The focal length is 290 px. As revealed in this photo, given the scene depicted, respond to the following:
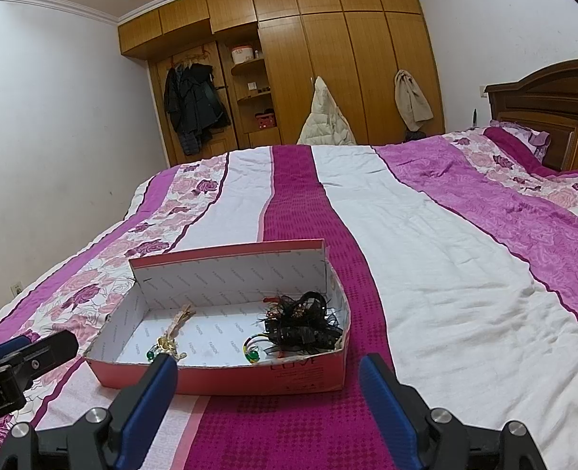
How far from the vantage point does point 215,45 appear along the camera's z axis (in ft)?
8.796

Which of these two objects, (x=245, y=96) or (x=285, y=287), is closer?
(x=285, y=287)

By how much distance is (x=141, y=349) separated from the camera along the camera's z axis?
1.016ft

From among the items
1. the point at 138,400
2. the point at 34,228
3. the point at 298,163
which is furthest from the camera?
the point at 34,228

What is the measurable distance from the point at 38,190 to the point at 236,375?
1.991 m

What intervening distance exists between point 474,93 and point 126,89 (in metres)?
3.122

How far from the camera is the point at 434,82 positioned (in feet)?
7.454

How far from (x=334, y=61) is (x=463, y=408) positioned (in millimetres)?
2725

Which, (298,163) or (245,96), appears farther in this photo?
(245,96)

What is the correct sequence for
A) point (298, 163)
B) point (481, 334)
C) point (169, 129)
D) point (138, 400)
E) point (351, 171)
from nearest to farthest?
point (138, 400) → point (481, 334) → point (351, 171) → point (298, 163) → point (169, 129)

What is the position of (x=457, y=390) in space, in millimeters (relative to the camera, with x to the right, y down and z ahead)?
(153, 129, 200)

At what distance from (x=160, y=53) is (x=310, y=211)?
3204mm

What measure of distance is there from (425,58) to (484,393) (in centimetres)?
294.7

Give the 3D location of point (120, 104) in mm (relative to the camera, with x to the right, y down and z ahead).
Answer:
(-1573, -1339, 2314)

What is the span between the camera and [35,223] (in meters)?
1.339

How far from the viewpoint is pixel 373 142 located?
2.543 m

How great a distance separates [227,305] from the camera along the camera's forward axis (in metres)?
0.386

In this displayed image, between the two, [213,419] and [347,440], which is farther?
[213,419]

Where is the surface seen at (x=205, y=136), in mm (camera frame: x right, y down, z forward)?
(-896, -1125, 3059)

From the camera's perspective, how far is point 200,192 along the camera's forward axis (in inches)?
44.58

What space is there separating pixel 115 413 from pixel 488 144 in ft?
5.277

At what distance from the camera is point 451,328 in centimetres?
27.3

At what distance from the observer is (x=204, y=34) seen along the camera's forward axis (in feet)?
8.090
